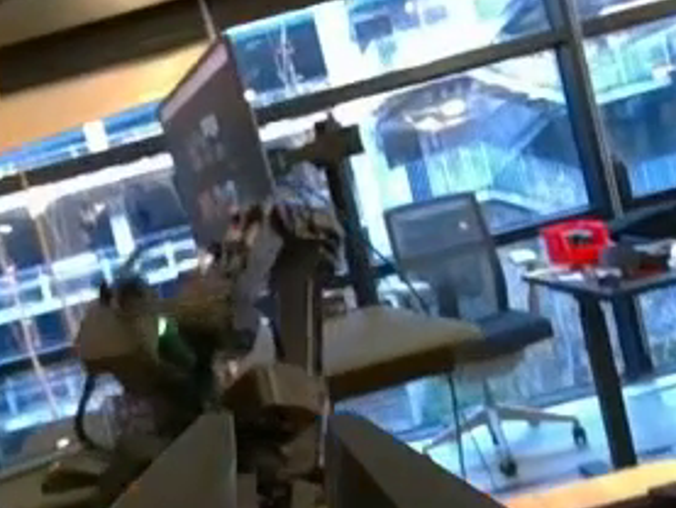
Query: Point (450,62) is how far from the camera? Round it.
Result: Estimated at 3.76 m.
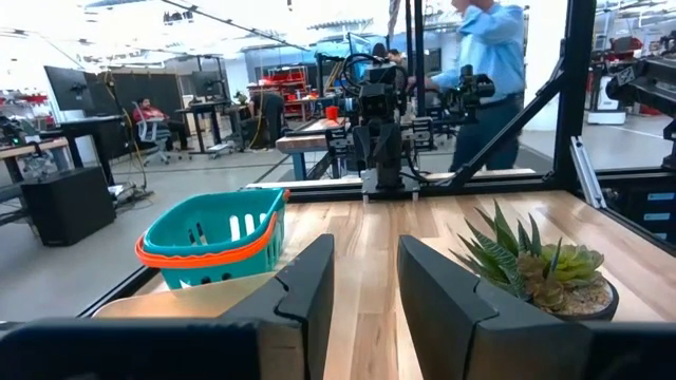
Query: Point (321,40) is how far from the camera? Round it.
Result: Estimated at 4.78 m.
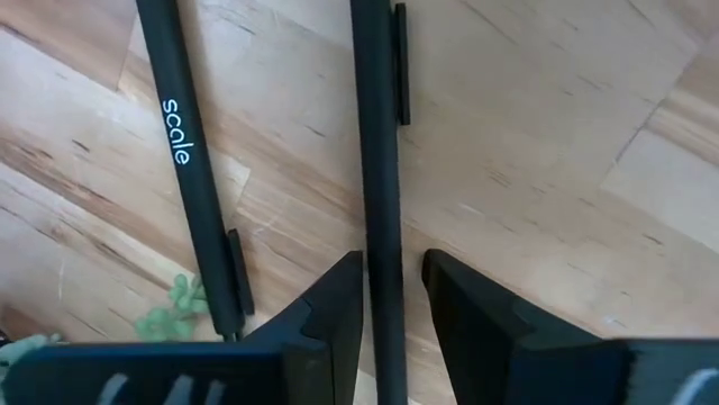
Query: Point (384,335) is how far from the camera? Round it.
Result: Estimated at 0.11 m.
